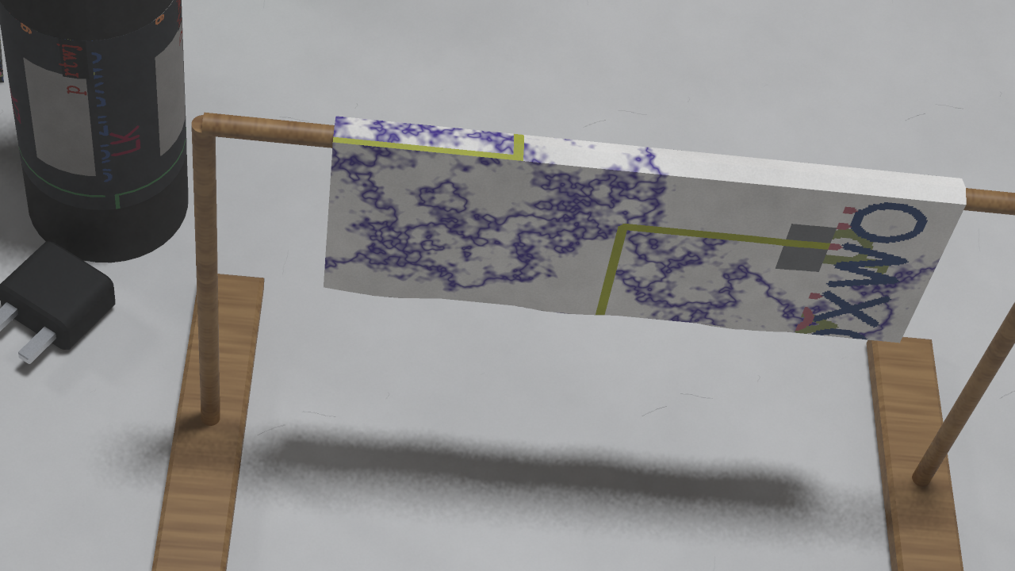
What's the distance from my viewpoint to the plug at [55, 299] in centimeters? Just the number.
80.5

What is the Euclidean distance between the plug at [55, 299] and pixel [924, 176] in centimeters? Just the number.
38.8

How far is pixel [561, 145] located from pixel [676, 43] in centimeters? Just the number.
35.5

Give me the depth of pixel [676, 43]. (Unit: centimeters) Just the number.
97.9

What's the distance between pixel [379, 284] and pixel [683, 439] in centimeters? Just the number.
20.2

